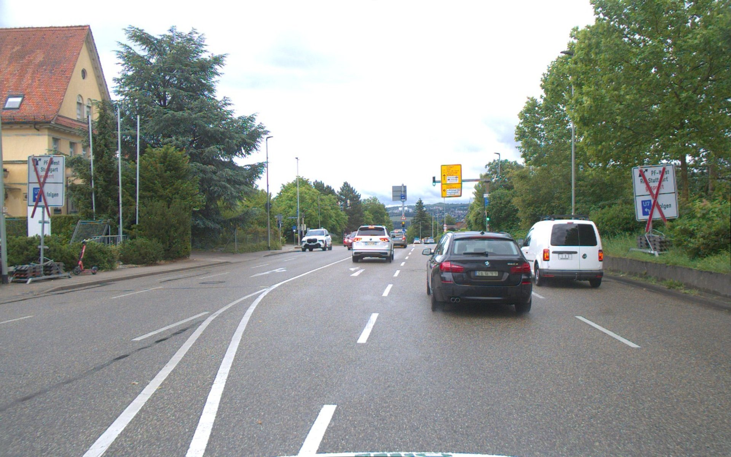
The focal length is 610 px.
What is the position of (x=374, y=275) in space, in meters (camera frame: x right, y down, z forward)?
(0.12, 1.64, 20.96)

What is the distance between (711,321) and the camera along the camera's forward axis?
10.6 m

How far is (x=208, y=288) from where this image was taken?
1676cm

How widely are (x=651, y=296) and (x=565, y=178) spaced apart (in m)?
14.5

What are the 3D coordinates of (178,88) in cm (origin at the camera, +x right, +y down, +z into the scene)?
(-1309, -883, 4179)

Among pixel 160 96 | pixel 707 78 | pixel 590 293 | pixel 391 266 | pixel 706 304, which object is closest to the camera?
pixel 706 304

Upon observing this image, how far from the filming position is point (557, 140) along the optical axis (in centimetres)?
3140

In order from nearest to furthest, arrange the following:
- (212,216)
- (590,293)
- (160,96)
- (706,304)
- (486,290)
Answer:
(486,290)
(706,304)
(590,293)
(160,96)
(212,216)

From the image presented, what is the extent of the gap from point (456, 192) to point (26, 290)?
4526 cm

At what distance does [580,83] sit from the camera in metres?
22.2

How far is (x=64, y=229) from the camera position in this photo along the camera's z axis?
33.5 meters

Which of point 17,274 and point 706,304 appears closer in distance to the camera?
point 706,304

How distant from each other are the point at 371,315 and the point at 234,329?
2.61 meters

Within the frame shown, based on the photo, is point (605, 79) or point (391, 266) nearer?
point (605, 79)

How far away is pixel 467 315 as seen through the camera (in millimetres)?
11029

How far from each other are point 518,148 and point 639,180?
16.7 m

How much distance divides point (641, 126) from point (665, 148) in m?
1.19

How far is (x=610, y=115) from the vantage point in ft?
65.3

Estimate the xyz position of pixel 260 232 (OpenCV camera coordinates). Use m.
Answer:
(-8.67, 0.59, 47.94)

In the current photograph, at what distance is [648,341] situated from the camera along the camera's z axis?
8.49 metres

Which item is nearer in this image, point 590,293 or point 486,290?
point 486,290

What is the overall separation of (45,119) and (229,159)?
12.8 m

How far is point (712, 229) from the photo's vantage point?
15.3 m
